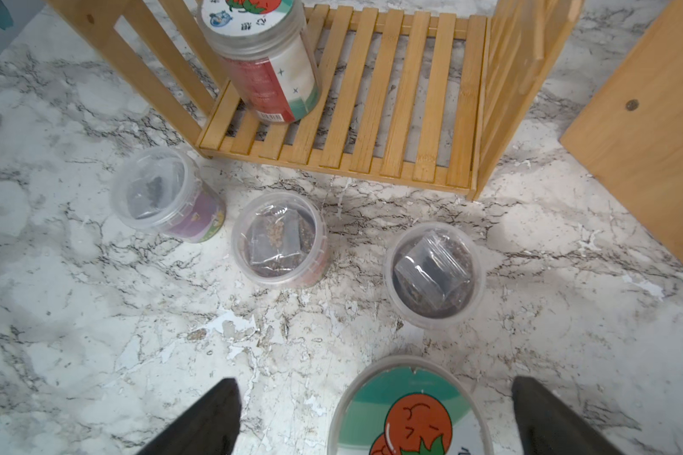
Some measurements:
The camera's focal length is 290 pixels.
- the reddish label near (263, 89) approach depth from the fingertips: 22.1 centimetres
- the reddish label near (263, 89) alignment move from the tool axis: left by 9.8 centimetres, up by 8.2 centimetres
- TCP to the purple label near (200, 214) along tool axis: 17.1 centimetres
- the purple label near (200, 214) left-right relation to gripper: left
